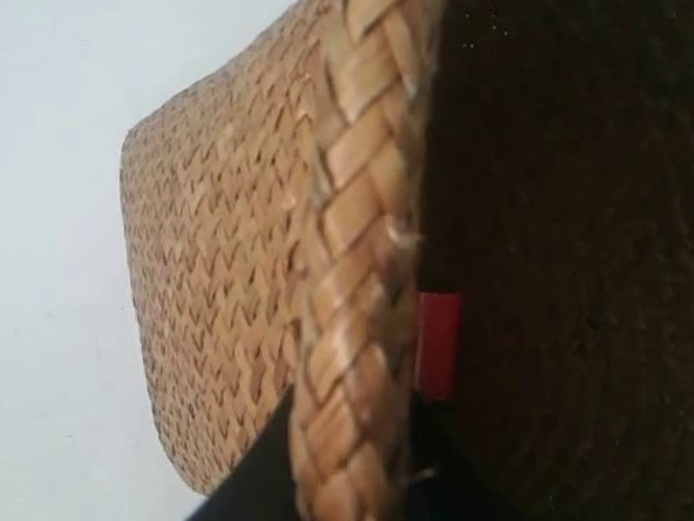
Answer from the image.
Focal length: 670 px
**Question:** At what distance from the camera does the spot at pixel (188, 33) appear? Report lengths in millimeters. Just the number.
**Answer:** 550

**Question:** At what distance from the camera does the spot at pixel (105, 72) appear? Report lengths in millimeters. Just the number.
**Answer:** 502

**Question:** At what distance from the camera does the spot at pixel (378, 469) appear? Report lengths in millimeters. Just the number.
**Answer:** 68

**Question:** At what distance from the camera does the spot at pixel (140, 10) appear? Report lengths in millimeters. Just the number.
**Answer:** 547

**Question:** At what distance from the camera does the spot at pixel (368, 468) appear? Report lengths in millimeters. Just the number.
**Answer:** 68

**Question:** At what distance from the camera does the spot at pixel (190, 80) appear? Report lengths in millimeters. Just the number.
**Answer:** 525

